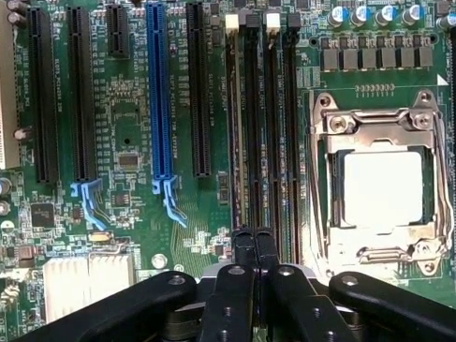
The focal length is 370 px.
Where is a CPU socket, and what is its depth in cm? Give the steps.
Position in the image: (378, 180)
Edge pixels: (380, 109), (383, 263)
Apparent size = √((383 - 380)² + (263 - 109)²) = 154 px
Real size ≈ 8.4 cm
Distance from the camera = focal length · real size / apparent size = 370 · 8.4 / 154 = 20.2 cm
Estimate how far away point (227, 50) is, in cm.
19.6
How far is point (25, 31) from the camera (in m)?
0.193
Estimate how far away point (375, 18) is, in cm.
19.9
